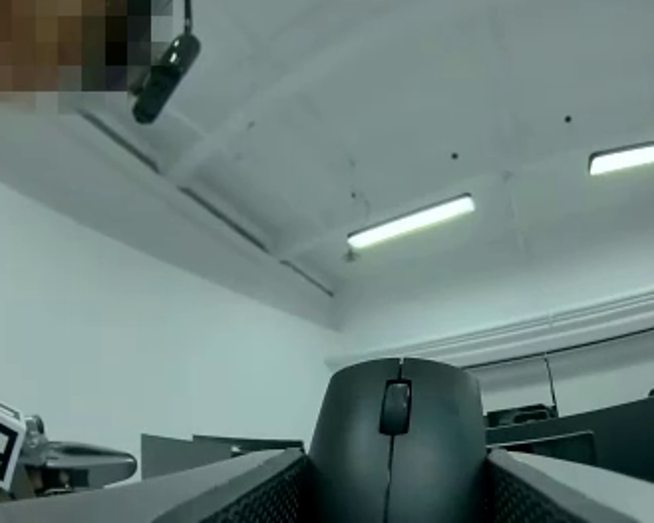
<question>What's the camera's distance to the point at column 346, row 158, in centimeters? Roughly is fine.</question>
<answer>About 279 cm from the camera.</answer>
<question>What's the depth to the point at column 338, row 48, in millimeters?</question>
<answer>The camera is 1829 mm from the point at column 338, row 48.</answer>
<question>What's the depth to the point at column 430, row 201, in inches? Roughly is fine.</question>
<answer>Approximately 119 in.</answer>
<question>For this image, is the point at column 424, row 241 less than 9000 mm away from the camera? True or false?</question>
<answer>true</answer>
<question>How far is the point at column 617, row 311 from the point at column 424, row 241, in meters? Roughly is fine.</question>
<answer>It's about 2.37 m.</answer>
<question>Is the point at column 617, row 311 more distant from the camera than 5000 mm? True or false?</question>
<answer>false</answer>
